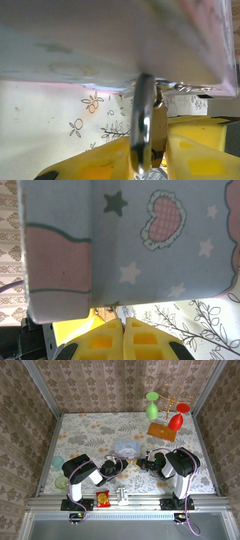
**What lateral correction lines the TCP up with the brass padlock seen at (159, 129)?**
0.4 cm right

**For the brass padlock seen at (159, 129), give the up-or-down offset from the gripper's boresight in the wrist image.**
0.8 cm up

